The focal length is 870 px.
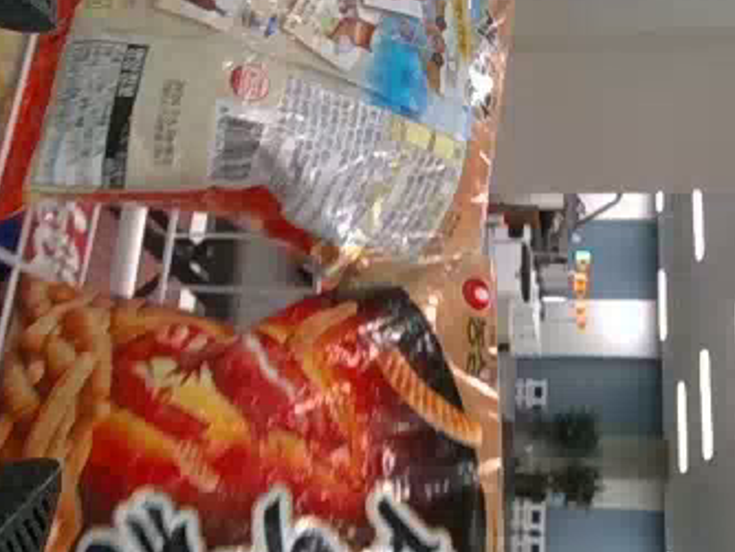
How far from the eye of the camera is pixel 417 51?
36.1 cm

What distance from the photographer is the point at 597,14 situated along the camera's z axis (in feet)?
5.08

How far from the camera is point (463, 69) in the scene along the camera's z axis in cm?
37.0

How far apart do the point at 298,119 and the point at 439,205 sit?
67mm

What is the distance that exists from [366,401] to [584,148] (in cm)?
175.4

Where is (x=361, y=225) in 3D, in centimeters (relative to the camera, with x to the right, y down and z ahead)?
(-0.2, -2.0, 34.6)

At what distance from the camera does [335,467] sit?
0.30 metres

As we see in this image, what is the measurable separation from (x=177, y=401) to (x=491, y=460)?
11.5 cm

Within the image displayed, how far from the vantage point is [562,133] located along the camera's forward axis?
1910mm

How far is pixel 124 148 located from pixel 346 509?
0.15m

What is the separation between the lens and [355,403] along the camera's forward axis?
31.0cm

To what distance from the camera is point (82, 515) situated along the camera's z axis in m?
0.29

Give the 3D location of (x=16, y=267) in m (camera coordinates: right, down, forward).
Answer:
(-0.138, -0.004, 0.346)

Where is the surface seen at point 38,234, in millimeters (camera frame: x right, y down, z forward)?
(-140, -18, 376)

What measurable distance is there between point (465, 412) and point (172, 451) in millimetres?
105

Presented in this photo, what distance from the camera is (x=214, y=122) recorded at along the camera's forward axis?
32.6 centimetres

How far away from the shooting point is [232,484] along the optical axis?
0.30 metres

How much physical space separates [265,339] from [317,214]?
0.06 metres
